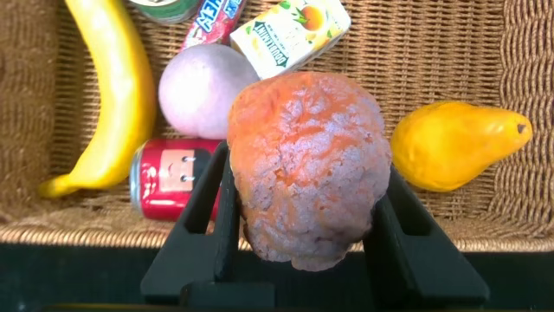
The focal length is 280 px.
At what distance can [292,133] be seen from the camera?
87mm

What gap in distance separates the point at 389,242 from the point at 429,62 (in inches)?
8.93

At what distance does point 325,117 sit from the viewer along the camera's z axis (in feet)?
0.291

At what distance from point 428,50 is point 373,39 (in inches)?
2.09

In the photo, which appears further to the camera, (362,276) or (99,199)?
(362,276)

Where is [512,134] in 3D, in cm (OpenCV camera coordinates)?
(15.1, -1.5, 17.7)

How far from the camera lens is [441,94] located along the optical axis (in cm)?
25.6

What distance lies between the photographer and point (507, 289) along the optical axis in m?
0.265

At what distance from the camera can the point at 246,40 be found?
196 mm

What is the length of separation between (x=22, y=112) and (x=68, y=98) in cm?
3.9

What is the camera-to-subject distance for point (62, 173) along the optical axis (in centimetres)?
21.9

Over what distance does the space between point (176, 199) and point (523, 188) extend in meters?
0.276

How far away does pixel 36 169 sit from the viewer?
200mm

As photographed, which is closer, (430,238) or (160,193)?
(430,238)

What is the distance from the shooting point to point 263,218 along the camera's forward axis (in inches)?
3.62

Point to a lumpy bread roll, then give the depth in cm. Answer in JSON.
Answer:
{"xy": [305, 165], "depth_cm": 8.4}

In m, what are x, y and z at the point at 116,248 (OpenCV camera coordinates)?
(-0.130, 0.073, 0.229)

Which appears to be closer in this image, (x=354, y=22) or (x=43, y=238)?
(x=43, y=238)
